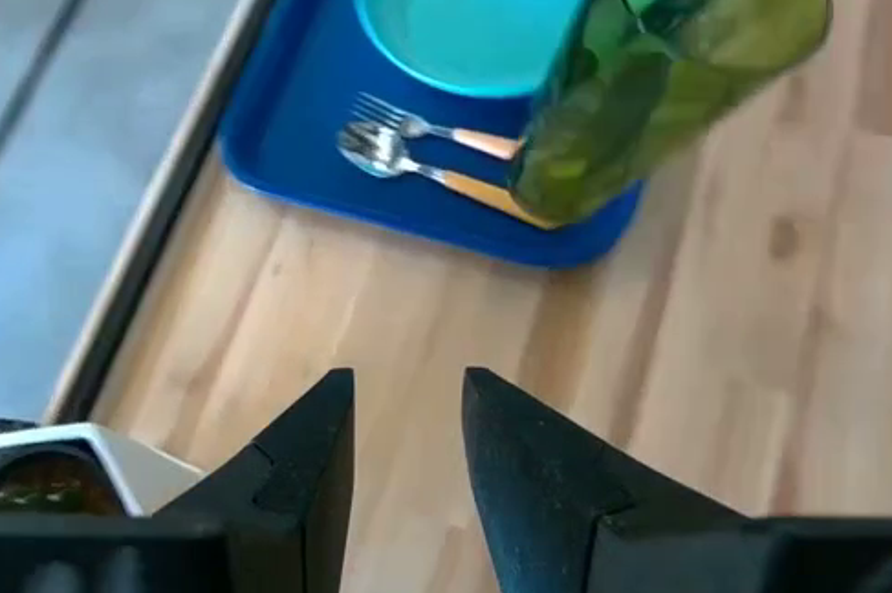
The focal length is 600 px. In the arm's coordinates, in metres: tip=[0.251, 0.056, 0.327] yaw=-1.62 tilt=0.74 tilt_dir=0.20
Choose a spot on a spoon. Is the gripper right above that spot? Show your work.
Spoon: at (370, 143)
Spot straight below the gripper: (482, 485)
Offset right in the image ≈ -0.072 m
Offset up in the image ≈ 0.278 m
Image right, in the arm's axes = (cos(yaw), sin(yaw)) = (cos(-1.62), sin(-1.62)) = (-0.049, -0.999)
Image up, in the arm's axes = (-sin(yaw), cos(yaw)) = (0.999, -0.049)
Move = offset right × image right + offset up × image up = -0.072 × (-0.049, -0.999) + 0.278 × (0.999, -0.049) = (0.281, 0.058) m
Target = tip + move = (0.251, 0.056) + (0.281, 0.058) = (0.532, 0.114) m
Length of the move = √(0.281² + 0.058²) = 0.287 m
Lined up (within 0.02 m)? 0.287 ≥ 0.02, so no
